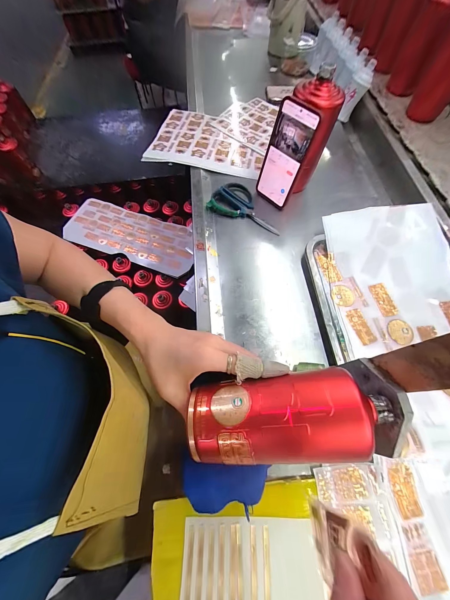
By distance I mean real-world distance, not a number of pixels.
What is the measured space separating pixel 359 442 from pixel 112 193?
1325 millimetres

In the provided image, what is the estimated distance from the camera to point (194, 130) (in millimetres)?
596

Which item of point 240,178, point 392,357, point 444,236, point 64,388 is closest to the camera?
point 64,388

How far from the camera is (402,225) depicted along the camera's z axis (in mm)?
440

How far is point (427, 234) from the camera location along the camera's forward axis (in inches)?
16.93

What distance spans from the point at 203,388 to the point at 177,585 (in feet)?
0.696

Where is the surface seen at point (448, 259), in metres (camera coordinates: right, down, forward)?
(0.402, -0.072, 0.415)

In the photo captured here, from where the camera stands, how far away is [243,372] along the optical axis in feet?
0.775

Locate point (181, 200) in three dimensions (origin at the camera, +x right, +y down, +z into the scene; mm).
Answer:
(-239, -542, 1253)

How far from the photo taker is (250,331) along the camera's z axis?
379mm

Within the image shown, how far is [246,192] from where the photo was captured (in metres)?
0.510

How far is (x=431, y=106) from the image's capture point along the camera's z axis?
0.581 m

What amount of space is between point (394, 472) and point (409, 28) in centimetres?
105.9

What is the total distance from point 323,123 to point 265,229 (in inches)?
7.39

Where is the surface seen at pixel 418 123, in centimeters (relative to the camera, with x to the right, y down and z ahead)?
(50.5, -46.2, 60.2)

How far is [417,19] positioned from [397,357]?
94.4cm

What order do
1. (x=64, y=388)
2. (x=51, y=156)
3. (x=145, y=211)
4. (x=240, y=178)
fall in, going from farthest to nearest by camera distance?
(x=51, y=156) > (x=145, y=211) > (x=240, y=178) > (x=64, y=388)

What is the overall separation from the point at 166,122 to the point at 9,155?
0.899 meters

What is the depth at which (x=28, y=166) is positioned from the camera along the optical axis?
1.039 m

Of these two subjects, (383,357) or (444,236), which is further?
(444,236)

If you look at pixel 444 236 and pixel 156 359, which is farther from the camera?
pixel 444 236

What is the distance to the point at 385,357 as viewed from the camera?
0.244 metres

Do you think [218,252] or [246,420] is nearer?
[246,420]
